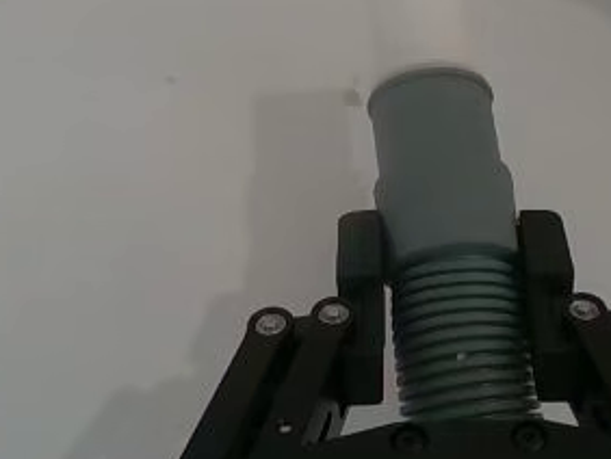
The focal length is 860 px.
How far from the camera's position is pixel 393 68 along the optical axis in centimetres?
16.8

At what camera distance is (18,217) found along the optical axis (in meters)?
0.232

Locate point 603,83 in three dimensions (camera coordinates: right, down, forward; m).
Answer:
(0.082, -0.040, 0.225)

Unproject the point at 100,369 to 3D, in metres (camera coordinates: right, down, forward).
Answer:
(-0.047, 0.032, 0.211)

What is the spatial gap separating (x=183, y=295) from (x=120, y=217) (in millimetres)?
28

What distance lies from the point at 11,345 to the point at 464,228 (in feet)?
0.395

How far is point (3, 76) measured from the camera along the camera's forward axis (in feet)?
0.825

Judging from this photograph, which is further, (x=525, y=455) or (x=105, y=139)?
(x=105, y=139)

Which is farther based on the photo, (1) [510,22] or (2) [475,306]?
(1) [510,22]

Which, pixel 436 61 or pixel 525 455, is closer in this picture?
pixel 525 455

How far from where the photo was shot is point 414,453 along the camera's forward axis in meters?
0.108

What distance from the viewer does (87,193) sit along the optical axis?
23.2 centimetres

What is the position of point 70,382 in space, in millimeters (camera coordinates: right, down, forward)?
(-54, 35, 211)

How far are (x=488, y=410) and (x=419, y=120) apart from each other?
0.181ft

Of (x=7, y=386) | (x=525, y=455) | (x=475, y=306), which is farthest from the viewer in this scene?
(x=7, y=386)

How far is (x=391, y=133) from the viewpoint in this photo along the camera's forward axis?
164 millimetres

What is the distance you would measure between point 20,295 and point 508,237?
5.03 inches

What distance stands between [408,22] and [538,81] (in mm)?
73

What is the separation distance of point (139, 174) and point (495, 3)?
0.364 ft

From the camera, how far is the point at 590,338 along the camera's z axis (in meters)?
0.135

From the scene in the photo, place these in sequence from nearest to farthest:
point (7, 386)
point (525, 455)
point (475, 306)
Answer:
point (525, 455) → point (475, 306) → point (7, 386)

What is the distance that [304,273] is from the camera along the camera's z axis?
214mm

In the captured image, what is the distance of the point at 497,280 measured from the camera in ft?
0.491
